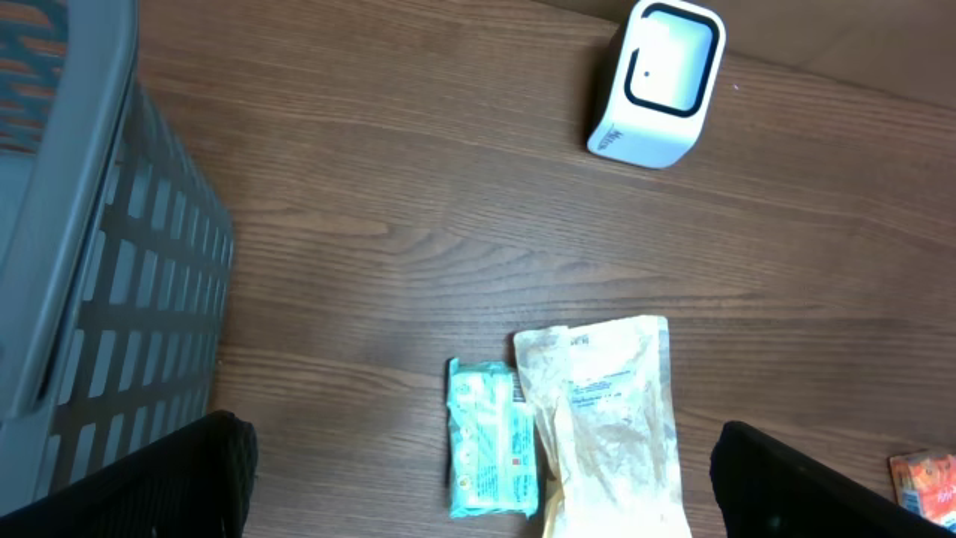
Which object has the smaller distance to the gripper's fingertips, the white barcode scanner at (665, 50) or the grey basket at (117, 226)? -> the grey basket
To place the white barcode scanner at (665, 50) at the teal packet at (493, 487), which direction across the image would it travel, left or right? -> left
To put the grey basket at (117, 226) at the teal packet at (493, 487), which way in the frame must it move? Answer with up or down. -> down
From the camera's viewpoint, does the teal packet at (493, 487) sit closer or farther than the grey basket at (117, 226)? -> farther
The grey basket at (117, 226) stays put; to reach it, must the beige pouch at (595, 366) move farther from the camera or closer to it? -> closer
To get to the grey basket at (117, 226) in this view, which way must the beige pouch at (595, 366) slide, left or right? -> left
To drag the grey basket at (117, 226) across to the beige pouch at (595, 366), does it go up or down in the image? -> down
